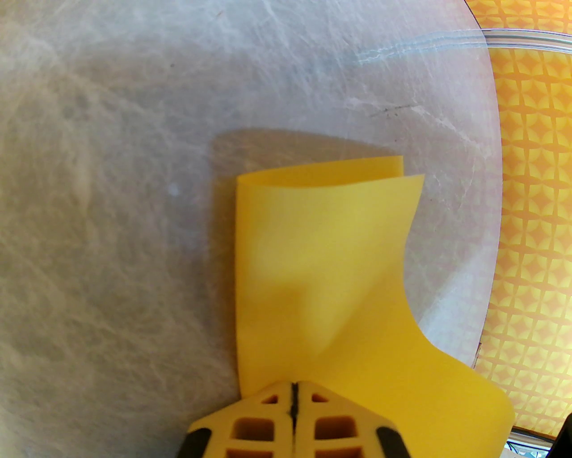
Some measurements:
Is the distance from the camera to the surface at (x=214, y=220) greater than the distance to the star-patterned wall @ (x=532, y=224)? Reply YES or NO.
NO
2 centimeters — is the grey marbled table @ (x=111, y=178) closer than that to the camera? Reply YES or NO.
NO
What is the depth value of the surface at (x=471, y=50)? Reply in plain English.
The photo places the surface at (x=471, y=50) at a depth of 24.7 centimeters.
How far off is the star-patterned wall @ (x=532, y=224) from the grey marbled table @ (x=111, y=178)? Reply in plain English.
Measured in 3D, the distance from the grey marbled table @ (x=111, y=178) to the star-patterned wall @ (x=532, y=224) is 69.7 centimeters.
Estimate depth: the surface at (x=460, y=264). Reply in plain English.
Seen from the camera, the surface at (x=460, y=264) lies at a depth of 23.2 centimeters.
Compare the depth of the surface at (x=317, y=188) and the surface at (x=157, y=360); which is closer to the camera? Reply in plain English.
Checking the surface at (x=317, y=188) against the surface at (x=157, y=360), the one with less depth is the surface at (x=157, y=360).
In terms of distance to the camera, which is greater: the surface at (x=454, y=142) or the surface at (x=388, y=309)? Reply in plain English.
Looking at the surface at (x=454, y=142) and the surface at (x=388, y=309), the one further back is the surface at (x=454, y=142).
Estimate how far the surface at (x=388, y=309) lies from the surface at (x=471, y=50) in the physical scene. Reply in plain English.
Measured in 3D, the distance from the surface at (x=471, y=50) to the surface at (x=388, y=309) is 33.8 centimeters.
